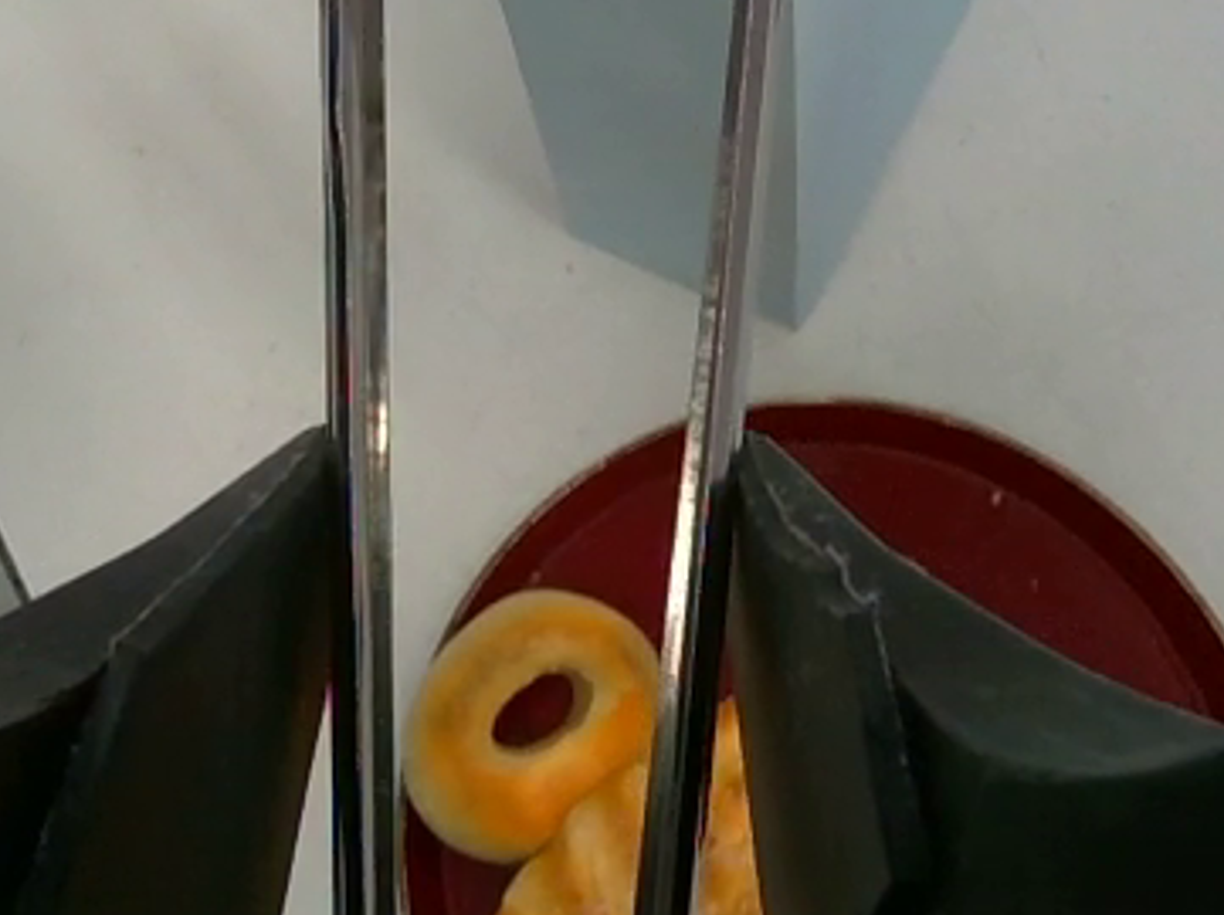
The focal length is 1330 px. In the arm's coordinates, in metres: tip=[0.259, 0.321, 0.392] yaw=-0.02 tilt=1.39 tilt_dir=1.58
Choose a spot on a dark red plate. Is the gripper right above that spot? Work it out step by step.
Dark red plate: at (964, 499)
Spot straight below the gripper: (707, 855)
Error right in the image: about 0.103 m
Error up in the image: about 0.127 m
Image right, in the arm's axes = (cos(yaw), sin(yaw)) = (cos(-0.02), sin(-0.02)) = (1.000, -0.020)
Image up, in the arm's axes = (-sin(yaw), cos(yaw)) = (0.020, 1.000)
Move = error right * image right + error up * image up = 0.103 * (1.000, -0.020) + 0.127 * (0.020, 1.000) = (0.106, 0.125) m
New position = tip + move = (0.259, 0.321) + (0.106, 0.125) = (0.365, 0.446) m
Distance to move = sqrt(0.106^2 + 0.125^2) = 0.164 m
Lined up (within 0.02 m)? 0.164 >= 0.02, so no
